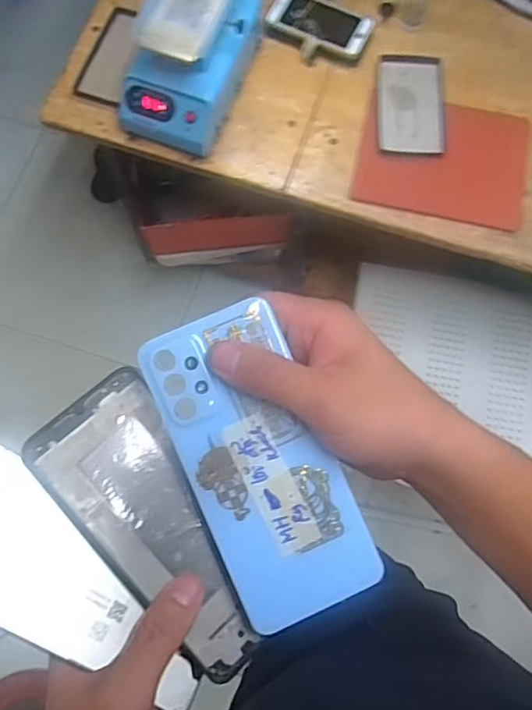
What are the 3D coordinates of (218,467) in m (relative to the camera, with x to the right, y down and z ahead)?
(-0.024, 0.058, 0.294)

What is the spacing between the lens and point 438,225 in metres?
0.83

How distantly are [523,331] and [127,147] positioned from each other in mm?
763

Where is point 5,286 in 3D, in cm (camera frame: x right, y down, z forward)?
(-70.8, -18.6, 154.8)

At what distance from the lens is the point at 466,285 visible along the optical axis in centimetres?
108.8

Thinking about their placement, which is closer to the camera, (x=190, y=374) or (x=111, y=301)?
(x=190, y=374)

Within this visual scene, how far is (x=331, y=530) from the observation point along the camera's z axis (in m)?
0.30

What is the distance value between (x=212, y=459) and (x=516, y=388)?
896mm

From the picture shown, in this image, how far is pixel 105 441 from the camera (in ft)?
1.02

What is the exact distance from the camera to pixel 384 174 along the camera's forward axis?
84.7cm

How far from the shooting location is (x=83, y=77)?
2.773 ft

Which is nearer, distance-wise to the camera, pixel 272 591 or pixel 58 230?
pixel 272 591

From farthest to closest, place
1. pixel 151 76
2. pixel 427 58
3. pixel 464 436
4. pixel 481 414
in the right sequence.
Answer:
pixel 481 414
pixel 427 58
pixel 151 76
pixel 464 436

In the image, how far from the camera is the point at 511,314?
1.07 metres

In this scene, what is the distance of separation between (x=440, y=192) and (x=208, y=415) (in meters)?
0.68

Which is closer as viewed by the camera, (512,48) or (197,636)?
(197,636)

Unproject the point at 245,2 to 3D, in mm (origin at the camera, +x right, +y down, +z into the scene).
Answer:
(-29, -490, 792)

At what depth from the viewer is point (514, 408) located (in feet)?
3.41

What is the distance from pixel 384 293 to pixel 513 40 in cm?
45.0

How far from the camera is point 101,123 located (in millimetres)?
844

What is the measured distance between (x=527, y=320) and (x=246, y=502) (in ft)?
3.03

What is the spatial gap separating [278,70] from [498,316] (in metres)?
0.59

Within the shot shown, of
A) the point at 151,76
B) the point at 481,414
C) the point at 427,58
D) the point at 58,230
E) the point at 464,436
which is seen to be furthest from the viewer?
the point at 58,230
